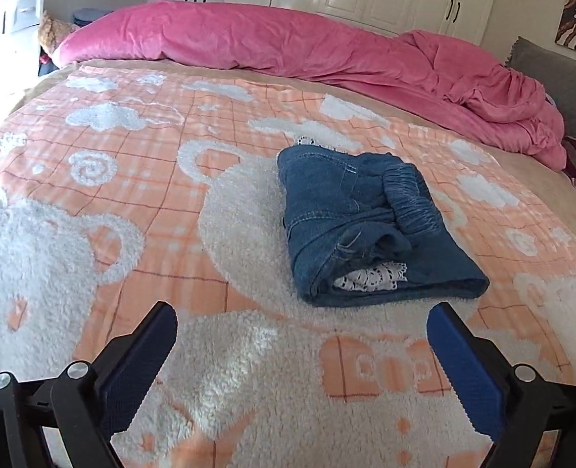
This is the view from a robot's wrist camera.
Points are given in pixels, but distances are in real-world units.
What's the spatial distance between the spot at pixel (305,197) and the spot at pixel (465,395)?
194 mm
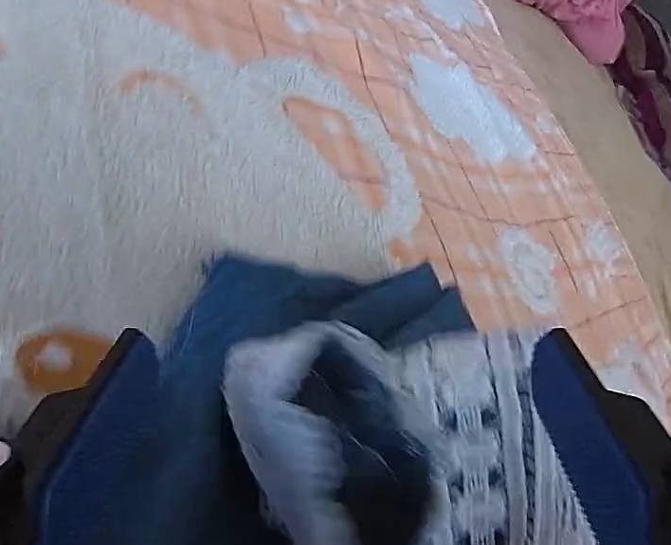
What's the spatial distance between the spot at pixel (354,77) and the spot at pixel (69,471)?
289 mm
